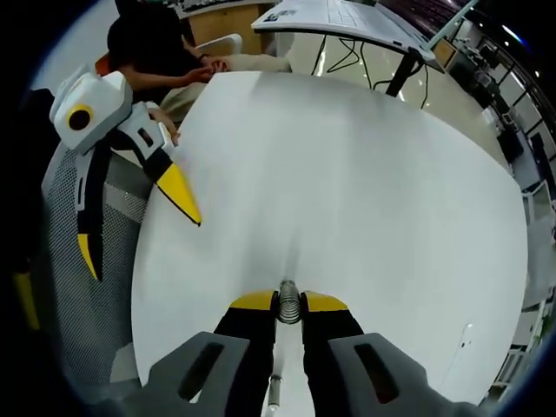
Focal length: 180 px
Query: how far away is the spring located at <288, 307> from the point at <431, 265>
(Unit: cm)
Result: The actual distance between the point at <431, 265> and the spring located at <288, 307> is close to 22.7 centimetres.
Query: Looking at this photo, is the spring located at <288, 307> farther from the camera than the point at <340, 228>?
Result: Nope.
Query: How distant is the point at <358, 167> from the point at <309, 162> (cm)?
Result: The distance separating the point at <309, 162> and the point at <358, 167> is roughly 6.8 centimetres.
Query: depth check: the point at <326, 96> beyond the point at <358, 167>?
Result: Yep.
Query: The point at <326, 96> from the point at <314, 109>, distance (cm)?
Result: Taking depth into account, the point at <326, 96> and the point at <314, 109> are 4.5 centimetres apart.
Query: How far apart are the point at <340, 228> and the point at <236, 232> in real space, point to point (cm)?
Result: Straight-line distance, the point at <340, 228> to the point at <236, 232>: 12.1 centimetres.
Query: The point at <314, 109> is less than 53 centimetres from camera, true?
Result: Yep.
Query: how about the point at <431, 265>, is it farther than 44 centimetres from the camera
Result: Nope.
